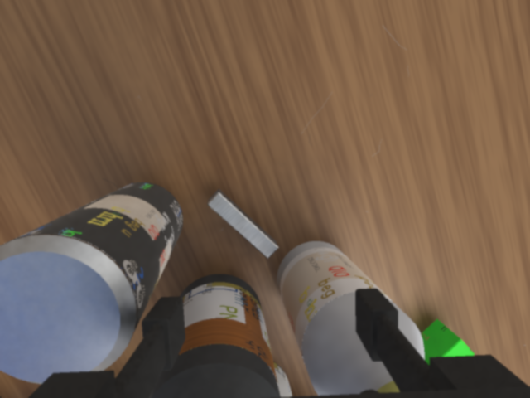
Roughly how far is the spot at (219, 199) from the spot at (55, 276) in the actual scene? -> About 126 mm.
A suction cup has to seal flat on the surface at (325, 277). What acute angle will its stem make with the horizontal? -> About 0 degrees.
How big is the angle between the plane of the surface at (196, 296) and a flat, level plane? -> About 90 degrees.
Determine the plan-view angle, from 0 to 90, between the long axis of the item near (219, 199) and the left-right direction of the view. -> About 45 degrees.
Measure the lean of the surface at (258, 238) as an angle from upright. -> About 89 degrees.
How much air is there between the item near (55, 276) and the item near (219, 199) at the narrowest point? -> About 19 mm.
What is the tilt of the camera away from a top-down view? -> About 12 degrees.
